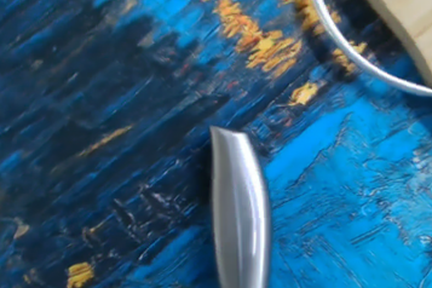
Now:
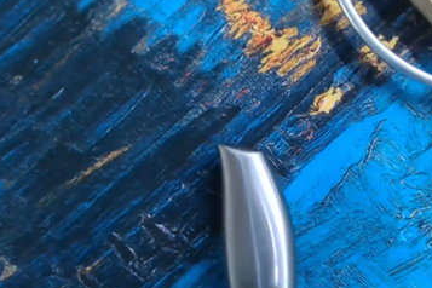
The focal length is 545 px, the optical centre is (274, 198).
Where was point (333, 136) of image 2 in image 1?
[307, 124]
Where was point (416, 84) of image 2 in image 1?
[379, 83]
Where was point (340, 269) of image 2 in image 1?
[310, 237]
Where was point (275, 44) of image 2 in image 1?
[262, 43]
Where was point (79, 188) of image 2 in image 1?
[87, 160]
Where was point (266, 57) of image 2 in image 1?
[254, 54]
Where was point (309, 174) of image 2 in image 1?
[286, 156]
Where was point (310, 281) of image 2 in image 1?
[283, 247]
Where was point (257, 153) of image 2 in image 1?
[243, 134]
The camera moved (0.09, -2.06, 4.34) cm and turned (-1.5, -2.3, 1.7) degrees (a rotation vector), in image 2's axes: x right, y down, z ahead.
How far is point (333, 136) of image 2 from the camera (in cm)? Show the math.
Same point in image 1: (307, 124)
Lens distortion: small
Corrected for the turn = (307, 124) rotated by (1.5, 2.3, -1.7) degrees = (327, 108)
Disparity in y = 108 - 136 = -28 px
Pixels from centre = 108 - 198 = -90 px
Depth = (focal length × move down - pixels from centre × move ahead) / disparity = (545 × (-2.06) - (-90) × 4.34) / (-28) = (-1122.7 - (-390.6)) / (-28) = -732.1 / (-28) = 26.1 cm
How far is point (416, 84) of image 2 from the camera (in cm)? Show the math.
Same point in image 1: (379, 83)
Lens distortion: small
Corrected for the turn = (379, 83) rotated by (1.5, 2.3, -1.7) degrees = (399, 64)
Disparity in y = 64 - 84 = -20 px
Pixels from centre = 64 - 198 = -134 px
Depth = (focal length × move down - pixels from centre × move ahead) / disparity = (545 × (-2.06) - (-134) × 4.34) / (-20) = (-1122.7 - (-581.56)) / (-20) = -541.14 / (-20) = 27.1 cm
